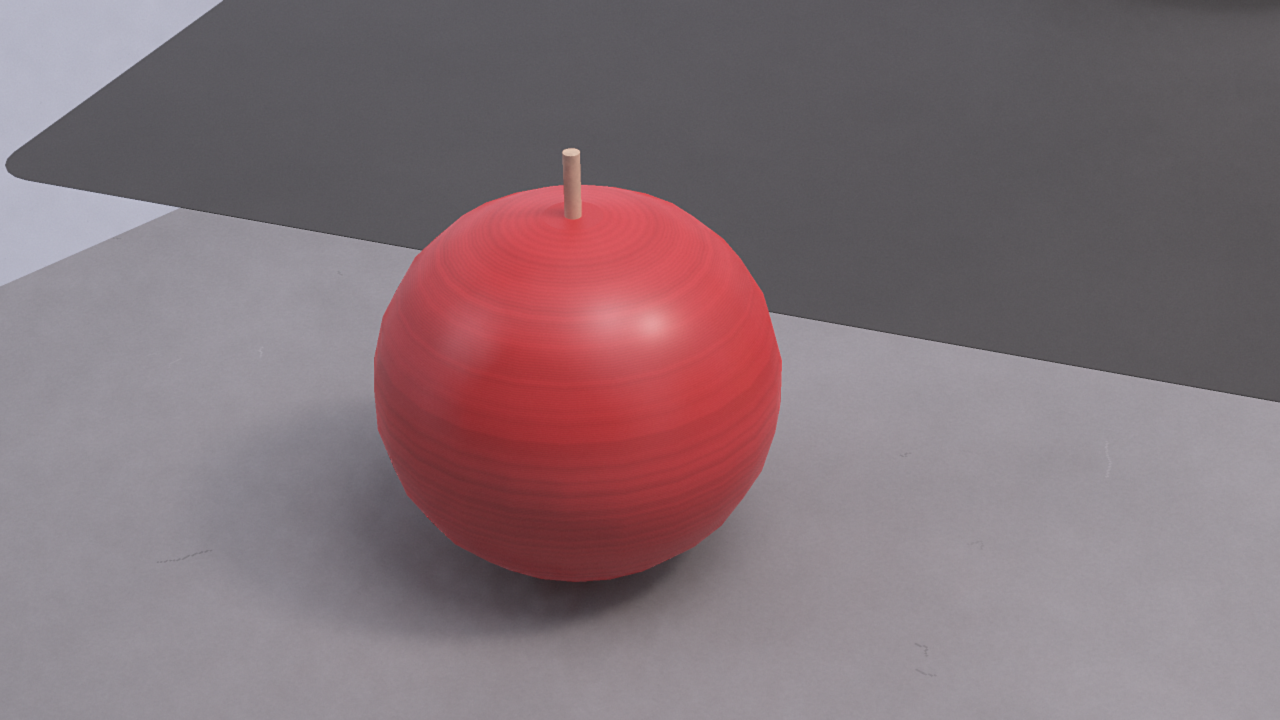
How far is point [356, 625] from where the picture was taken?
=> 12.2 in
What's the distance to point [883, 677] from the camera position?
=> 11.8 in
what depth is point [453, 379] at
=> 11.4 in
Measure how far point [453, 379] and point [893, 660] are from each other.
=> 3.0 in
Taking point [893, 660] as the reference, how far behind it is point [363, 125] in depth?
=> 6.0 in
How far off is point [521, 428] from whoever took this picture?
=> 11.2 in
How far from the camera would you say point [465, 598] is?
=> 12.4 in
Distance from point [356, 625] to point [465, 598]?
=> 0.7 in
